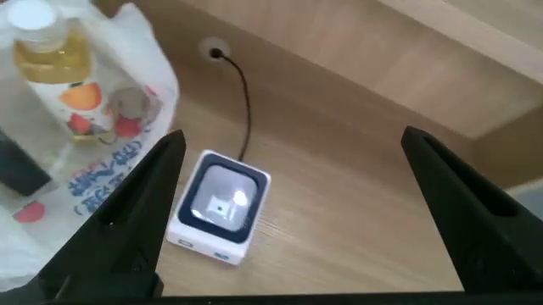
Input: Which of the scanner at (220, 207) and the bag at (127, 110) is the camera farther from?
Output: The bag
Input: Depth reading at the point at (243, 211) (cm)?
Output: 32.5cm
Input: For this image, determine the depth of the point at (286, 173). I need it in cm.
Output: 43.4cm
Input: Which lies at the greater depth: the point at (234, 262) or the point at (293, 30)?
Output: The point at (293, 30)
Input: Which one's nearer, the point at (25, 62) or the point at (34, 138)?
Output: The point at (25, 62)
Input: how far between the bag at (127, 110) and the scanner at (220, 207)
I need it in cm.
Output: 18.8cm
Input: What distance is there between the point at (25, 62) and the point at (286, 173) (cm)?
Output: 32.8cm
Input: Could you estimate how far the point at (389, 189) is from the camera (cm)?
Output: 48.3cm
